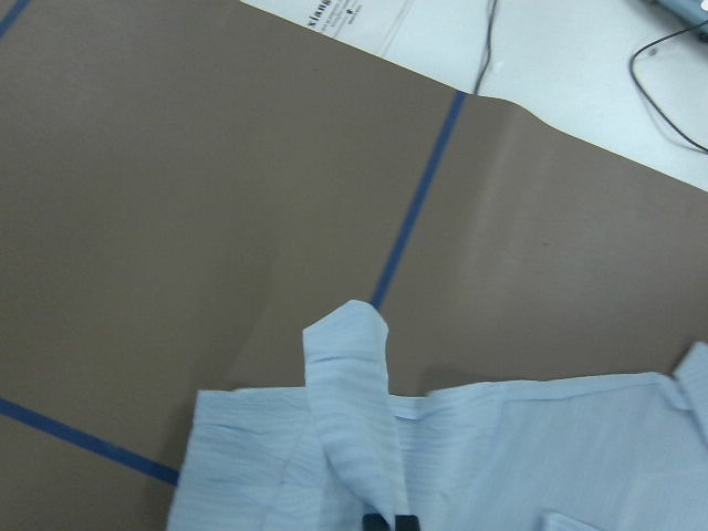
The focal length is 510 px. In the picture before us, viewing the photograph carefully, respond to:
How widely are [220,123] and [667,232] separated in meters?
0.415

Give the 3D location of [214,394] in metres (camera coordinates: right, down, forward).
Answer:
(-0.105, 0.094, 0.384)

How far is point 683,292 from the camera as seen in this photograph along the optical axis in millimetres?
456

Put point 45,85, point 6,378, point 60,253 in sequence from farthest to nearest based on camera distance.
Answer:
point 45,85 → point 60,253 → point 6,378

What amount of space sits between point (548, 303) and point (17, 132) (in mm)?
465

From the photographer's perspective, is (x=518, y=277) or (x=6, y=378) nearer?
(x=6, y=378)

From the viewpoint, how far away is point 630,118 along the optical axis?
634mm

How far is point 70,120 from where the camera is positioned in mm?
431

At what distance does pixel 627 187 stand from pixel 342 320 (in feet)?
1.216

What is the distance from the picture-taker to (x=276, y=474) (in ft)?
1.232

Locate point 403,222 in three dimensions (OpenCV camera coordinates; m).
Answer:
(0.042, -0.039, 0.442)

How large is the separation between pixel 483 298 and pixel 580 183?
149 millimetres

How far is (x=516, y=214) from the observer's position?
1.500 feet

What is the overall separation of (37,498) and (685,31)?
873 millimetres

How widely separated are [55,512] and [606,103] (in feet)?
2.288

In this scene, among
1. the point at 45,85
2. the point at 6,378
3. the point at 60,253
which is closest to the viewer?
the point at 6,378

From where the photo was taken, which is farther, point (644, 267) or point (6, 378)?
point (644, 267)

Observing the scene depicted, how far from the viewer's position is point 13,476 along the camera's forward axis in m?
0.353

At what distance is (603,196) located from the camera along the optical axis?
473 mm

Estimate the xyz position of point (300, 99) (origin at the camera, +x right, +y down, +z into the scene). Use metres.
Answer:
(-0.049, -0.153, 0.464)

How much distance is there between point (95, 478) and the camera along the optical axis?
0.359 m

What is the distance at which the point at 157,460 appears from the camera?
1.206 feet
